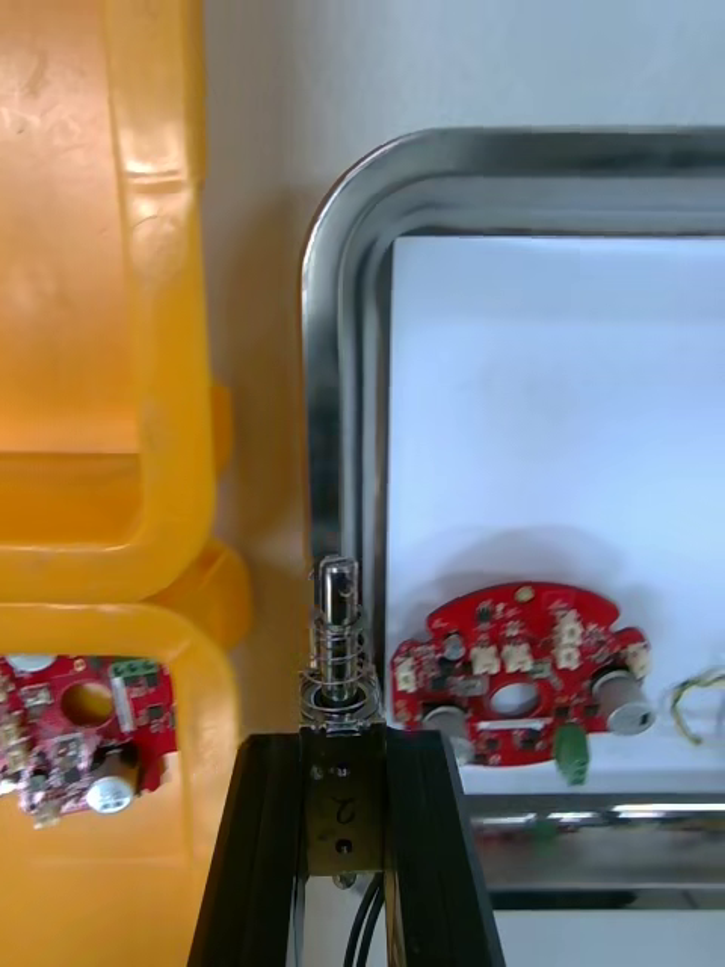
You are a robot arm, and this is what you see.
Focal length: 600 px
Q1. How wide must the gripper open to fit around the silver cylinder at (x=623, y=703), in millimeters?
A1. approximately 15 millimeters

